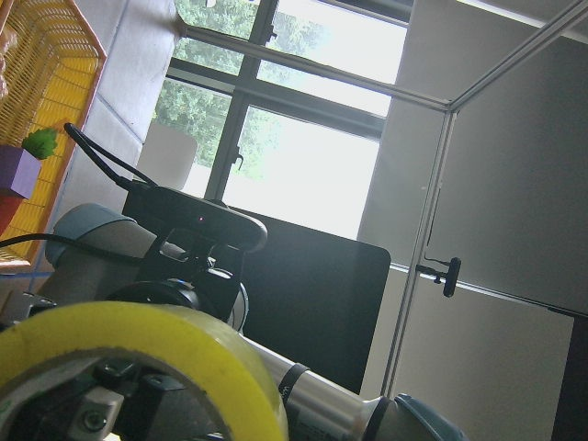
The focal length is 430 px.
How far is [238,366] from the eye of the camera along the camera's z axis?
5.24 inches

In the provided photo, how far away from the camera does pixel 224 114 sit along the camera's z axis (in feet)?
8.897

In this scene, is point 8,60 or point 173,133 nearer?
point 8,60

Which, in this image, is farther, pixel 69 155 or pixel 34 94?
pixel 69 155

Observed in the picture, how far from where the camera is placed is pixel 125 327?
13.5 centimetres

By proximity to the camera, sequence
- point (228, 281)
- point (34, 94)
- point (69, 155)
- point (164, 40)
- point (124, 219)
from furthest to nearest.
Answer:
point (164, 40), point (69, 155), point (34, 94), point (124, 219), point (228, 281)

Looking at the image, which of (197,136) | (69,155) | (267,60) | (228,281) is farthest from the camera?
(197,136)

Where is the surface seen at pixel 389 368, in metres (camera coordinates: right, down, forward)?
(0.285, 0.439, 1.287)

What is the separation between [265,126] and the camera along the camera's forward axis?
2712 millimetres

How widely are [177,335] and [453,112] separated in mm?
1411

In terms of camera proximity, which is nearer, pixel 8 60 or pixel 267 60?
pixel 8 60

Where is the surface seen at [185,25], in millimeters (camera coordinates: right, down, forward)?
(-340, -616, 1328)

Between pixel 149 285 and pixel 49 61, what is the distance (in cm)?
59.5

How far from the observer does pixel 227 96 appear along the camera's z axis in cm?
272.6

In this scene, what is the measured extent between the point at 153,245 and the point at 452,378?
2506mm

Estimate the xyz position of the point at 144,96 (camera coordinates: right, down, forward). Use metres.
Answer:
(-0.422, -0.358, 1.204)

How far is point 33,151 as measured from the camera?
0.672m

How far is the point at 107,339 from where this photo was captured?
0.134 meters

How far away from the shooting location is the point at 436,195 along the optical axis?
53.40 inches

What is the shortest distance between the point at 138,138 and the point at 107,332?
121.3 centimetres

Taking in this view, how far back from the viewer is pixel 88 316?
0.136 m

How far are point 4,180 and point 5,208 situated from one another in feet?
0.341

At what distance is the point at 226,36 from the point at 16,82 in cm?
80.8
